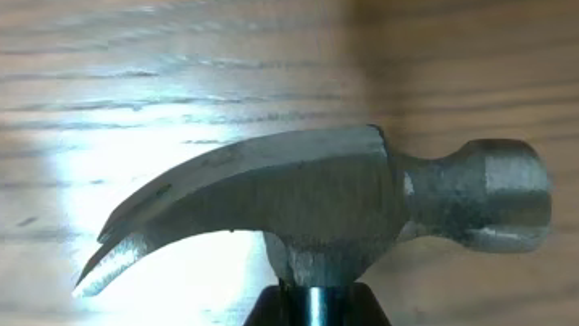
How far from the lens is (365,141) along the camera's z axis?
0.070 m

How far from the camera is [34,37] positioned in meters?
0.130

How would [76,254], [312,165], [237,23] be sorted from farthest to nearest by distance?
[76,254]
[237,23]
[312,165]

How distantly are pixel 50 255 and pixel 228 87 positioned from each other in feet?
0.253

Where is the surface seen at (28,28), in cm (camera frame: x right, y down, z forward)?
(-6.4, -3.3, 12.9)

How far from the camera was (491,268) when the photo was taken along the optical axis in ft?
0.518

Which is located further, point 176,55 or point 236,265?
point 236,265

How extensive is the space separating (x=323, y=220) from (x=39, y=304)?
0.134 metres

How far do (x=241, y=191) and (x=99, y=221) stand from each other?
96 millimetres

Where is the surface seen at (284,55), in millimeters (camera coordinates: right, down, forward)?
(-1, -27, 130)

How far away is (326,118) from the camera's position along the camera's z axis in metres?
0.138

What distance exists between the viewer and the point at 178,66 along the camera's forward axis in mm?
133

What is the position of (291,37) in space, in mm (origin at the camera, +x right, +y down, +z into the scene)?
(0, -31, 128)

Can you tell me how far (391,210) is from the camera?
0.070 meters

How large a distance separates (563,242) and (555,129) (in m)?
0.038

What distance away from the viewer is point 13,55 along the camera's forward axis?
13.3 cm

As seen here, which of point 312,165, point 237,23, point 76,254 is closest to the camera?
point 312,165

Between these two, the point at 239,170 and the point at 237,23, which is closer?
the point at 239,170

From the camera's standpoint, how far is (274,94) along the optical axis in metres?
0.135

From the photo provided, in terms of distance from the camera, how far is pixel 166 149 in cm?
14.3

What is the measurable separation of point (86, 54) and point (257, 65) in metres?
0.043

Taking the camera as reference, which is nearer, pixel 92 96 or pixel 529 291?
pixel 92 96
